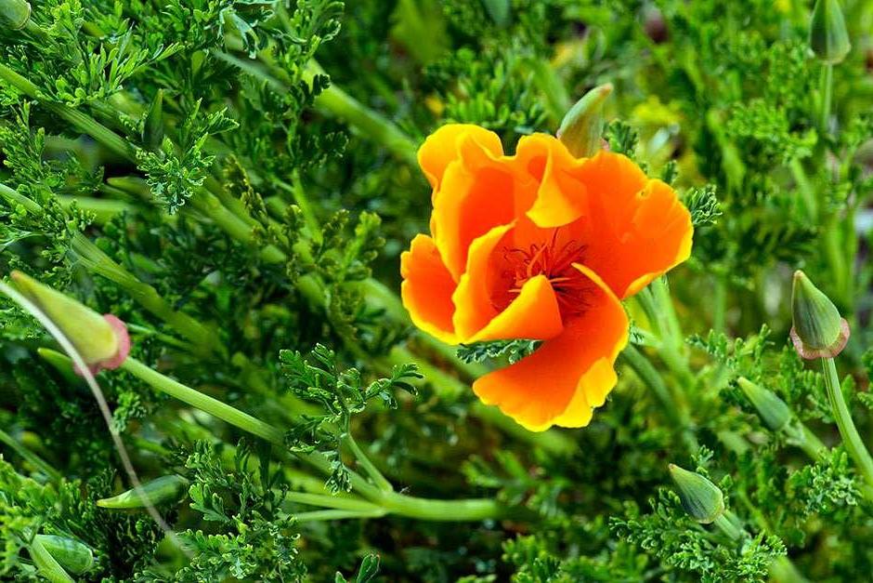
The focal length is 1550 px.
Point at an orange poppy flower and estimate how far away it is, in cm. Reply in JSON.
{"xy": [540, 264], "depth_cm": 28.5}
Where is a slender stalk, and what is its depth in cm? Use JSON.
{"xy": [321, 461], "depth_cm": 30.7}
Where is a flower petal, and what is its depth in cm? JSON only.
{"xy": [564, 367], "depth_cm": 27.6}
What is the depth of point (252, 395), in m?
0.339
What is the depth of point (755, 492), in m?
0.328
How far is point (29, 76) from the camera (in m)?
0.288
